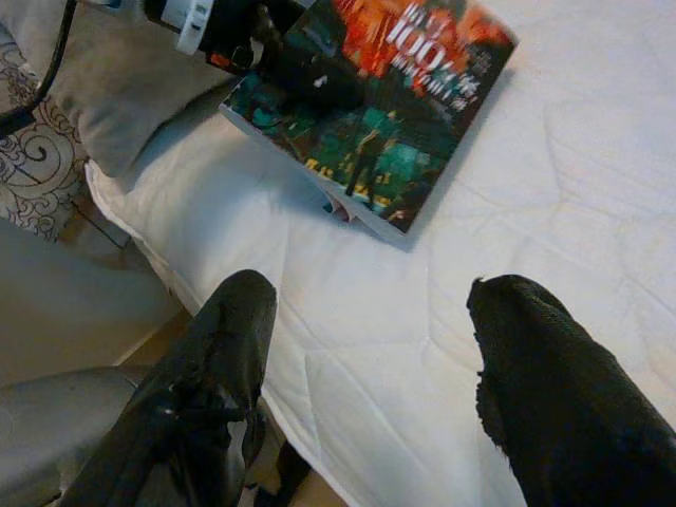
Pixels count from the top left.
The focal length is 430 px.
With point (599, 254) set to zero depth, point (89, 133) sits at 0.121 m.
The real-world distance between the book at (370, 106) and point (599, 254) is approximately 0.161 m.
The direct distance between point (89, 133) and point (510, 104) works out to 0.338 m.
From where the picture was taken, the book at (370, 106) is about 0.274 m away.
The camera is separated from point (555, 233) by 0.249 m.
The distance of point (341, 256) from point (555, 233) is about 0.130 m.
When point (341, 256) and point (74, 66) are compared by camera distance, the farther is point (74, 66).
